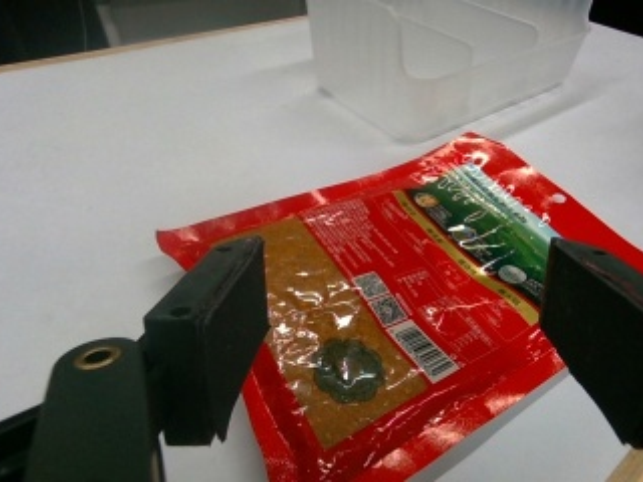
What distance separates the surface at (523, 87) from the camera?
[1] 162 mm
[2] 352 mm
2
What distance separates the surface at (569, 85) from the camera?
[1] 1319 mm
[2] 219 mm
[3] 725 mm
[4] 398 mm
4
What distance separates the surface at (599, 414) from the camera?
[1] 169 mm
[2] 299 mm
1
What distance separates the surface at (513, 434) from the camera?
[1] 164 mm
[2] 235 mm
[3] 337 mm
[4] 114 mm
1
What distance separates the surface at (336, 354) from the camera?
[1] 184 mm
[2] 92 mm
1
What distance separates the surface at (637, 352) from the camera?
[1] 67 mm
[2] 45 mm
1
